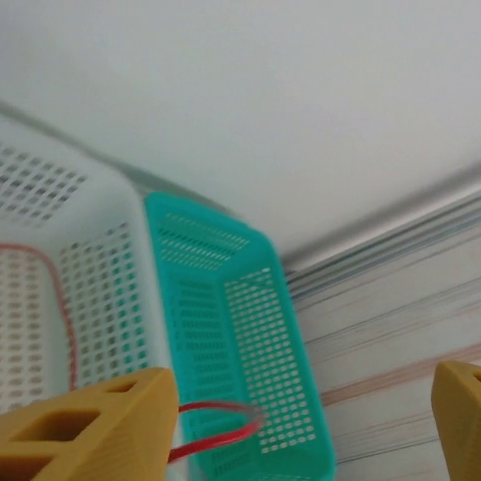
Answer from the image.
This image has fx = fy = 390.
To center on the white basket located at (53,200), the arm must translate left.
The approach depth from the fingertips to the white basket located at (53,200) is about 274 mm.
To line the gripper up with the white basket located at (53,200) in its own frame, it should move 234 mm left and 57 mm down.
